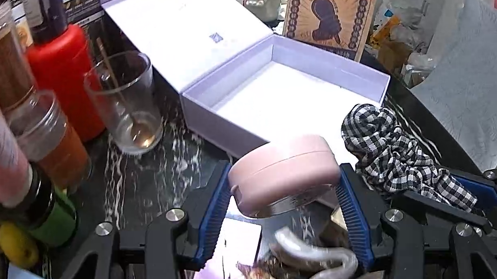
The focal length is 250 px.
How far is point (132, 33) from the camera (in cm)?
29.9
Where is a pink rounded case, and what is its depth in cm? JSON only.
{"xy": [279, 176], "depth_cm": 8.9}
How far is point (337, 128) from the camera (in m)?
0.35
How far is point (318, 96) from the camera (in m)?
0.40
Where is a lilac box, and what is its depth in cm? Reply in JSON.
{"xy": [250, 87], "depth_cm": 40.4}
